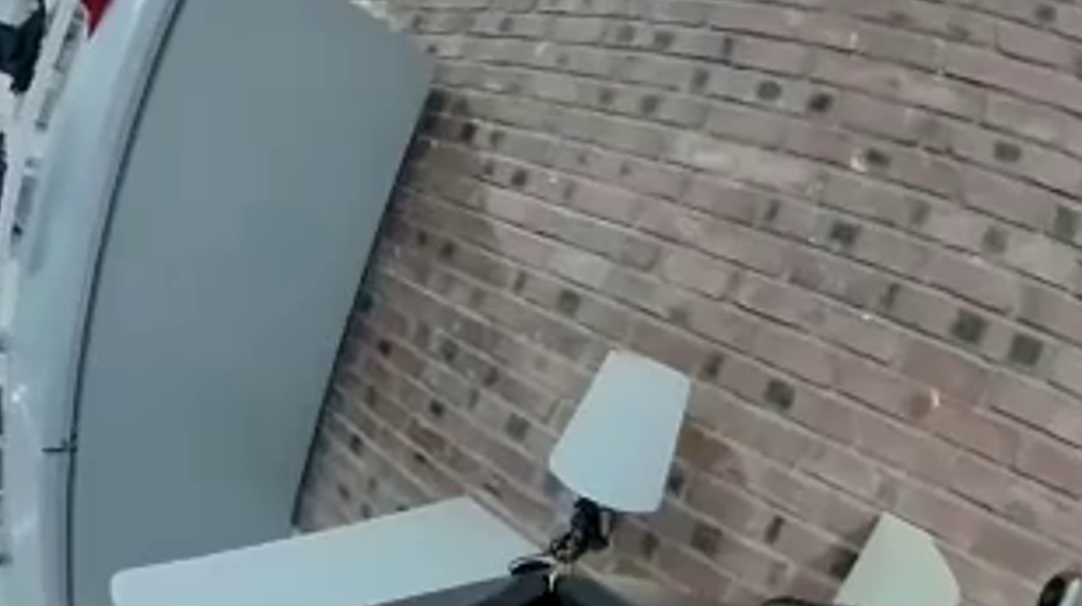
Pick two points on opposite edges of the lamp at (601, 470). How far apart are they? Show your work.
Actual size ≈ 15.6 cm
Edges: (550, 455), (664, 489)
Size in pixels = √((664 − 550)² + (489 − 455)²) = 119 px
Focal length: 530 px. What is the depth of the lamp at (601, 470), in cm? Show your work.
Depth = focal length × actual size / size in pixels = 530 × 15.6 / 119 = 69.5 cm
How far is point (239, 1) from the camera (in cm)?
64.0
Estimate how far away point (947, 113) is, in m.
0.62
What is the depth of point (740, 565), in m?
0.71
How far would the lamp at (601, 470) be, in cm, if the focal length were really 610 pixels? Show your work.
Depth = focal length × actual size / size in pixels = 610 × 15.6 / 119 = 80.0 cm
